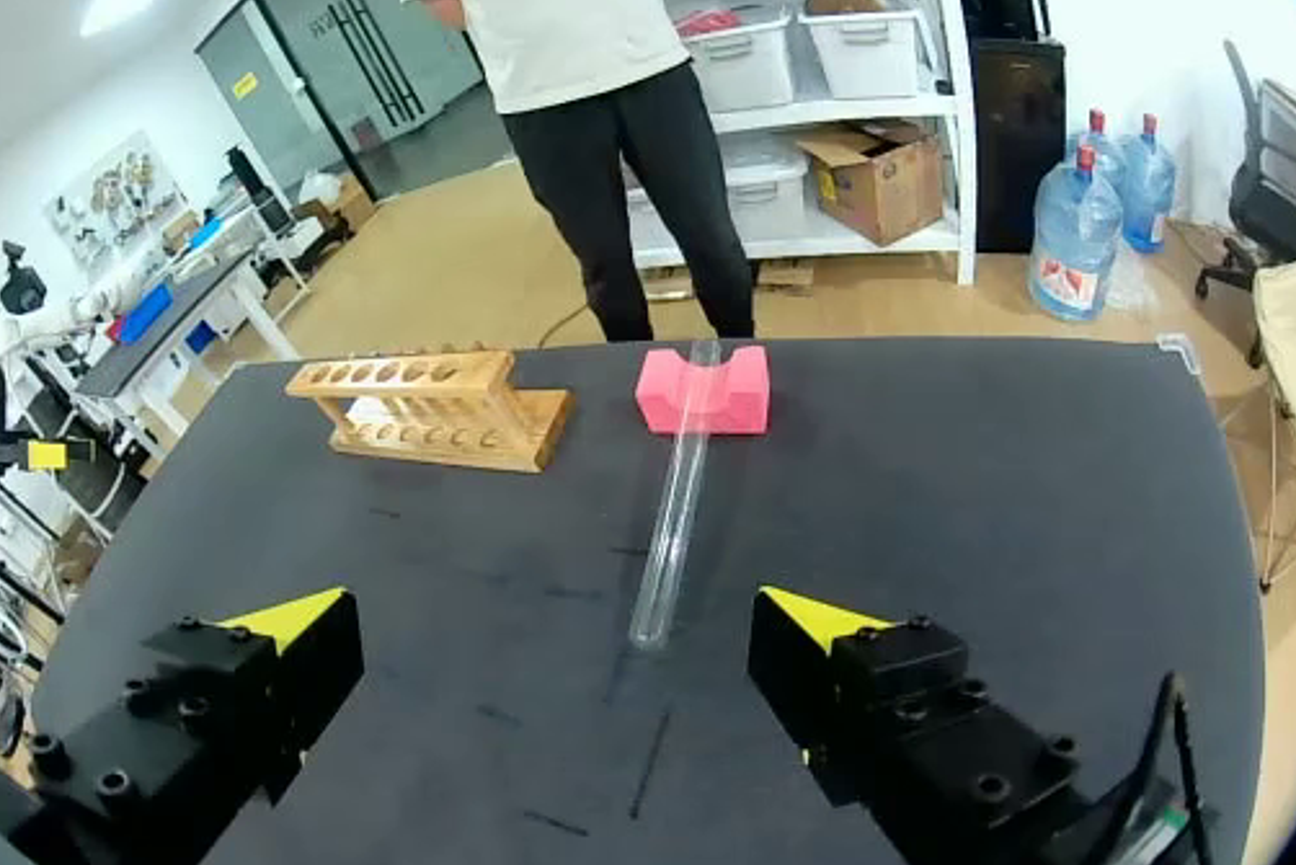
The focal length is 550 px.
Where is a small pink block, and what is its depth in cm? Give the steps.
Location: (729, 396)
Opposite edges: (638, 389), (768, 389)
Apparent size = 768 - 638 = 130 px
Physical size ≈ 8.2 cm
Depth = focal length × physical size / apparent size = 550 × 8.2 / 130 = 34.7 cm
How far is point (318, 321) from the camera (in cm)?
281.3
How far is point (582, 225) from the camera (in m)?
0.974
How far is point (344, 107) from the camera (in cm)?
356.5
